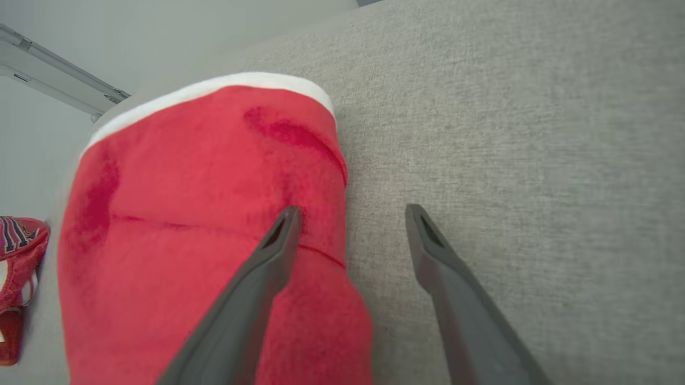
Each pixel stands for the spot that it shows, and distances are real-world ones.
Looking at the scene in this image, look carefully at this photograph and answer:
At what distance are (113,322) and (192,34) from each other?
697mm

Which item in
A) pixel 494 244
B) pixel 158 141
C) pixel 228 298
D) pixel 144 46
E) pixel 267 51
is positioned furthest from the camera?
pixel 144 46

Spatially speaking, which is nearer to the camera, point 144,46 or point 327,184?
point 327,184

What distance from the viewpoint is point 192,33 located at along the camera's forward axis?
23.69 inches

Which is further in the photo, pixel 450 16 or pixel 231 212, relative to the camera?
pixel 450 16

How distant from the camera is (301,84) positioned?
0.14 metres

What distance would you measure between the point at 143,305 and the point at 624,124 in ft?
0.71

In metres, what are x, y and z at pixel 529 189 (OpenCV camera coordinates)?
(0.079, -0.001, 0.111)

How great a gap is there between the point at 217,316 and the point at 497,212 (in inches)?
4.34

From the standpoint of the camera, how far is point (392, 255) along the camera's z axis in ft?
0.41

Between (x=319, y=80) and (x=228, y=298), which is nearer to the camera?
(x=228, y=298)

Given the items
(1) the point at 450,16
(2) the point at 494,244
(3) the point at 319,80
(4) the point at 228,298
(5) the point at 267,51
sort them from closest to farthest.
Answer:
(4) the point at 228,298, (2) the point at 494,244, (1) the point at 450,16, (3) the point at 319,80, (5) the point at 267,51

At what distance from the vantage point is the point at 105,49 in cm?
70.2

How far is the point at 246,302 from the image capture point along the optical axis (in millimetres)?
68

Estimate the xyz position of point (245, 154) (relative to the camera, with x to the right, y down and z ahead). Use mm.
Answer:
(-44, -17, 119)

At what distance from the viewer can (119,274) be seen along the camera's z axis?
12.4 cm

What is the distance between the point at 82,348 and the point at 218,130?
0.393 feet

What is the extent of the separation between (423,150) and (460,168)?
0.83 inches

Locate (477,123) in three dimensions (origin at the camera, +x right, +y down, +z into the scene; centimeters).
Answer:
(6.7, -3.5, 13.1)

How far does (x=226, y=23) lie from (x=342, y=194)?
0.62 m

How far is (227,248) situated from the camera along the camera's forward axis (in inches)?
4.45

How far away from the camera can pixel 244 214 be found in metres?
0.11

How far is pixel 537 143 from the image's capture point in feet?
0.38
